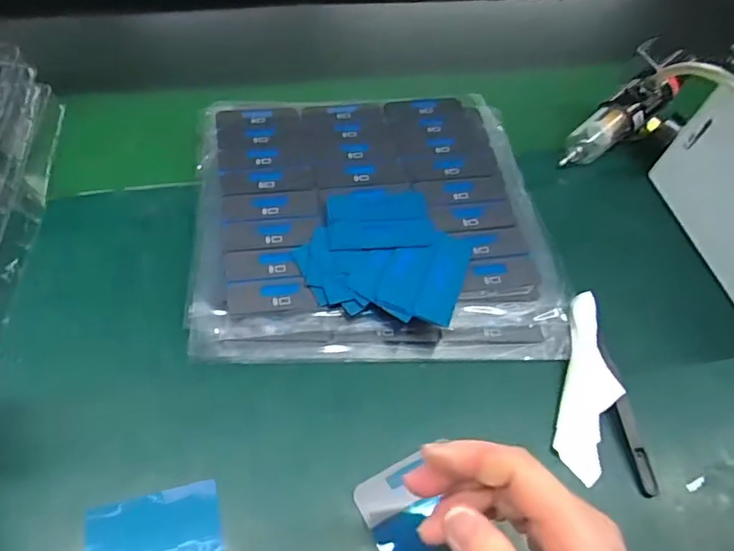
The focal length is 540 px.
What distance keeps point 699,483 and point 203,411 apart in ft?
1.021

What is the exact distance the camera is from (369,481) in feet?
1.057

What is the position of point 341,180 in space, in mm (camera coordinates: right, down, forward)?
(-21, -76, 430)

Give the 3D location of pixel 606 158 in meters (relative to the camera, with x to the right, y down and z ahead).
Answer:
(0.220, -0.109, 0.516)

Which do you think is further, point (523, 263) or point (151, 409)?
point (523, 263)

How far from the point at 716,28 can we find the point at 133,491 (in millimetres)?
781

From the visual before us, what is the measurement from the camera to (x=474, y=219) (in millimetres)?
425

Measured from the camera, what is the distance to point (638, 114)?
1.604ft

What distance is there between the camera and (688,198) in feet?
1.533

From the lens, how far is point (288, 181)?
42.1 centimetres

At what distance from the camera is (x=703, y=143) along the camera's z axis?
1.470 feet

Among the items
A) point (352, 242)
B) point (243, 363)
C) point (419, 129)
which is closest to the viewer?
point (243, 363)

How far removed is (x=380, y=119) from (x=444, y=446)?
32.2 cm

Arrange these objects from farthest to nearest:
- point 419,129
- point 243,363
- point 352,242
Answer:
point 419,129, point 352,242, point 243,363

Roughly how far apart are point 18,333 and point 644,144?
530mm

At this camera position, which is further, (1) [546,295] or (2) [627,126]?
(2) [627,126]

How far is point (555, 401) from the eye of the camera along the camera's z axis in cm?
36.7

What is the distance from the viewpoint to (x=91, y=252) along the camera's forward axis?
385 millimetres

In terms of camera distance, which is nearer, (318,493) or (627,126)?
(318,493)

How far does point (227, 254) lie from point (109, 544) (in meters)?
0.190

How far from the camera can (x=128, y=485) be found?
30.2 centimetres

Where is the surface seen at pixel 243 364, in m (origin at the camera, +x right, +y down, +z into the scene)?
(-0.081, 0.057, 0.348)

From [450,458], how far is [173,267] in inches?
9.38
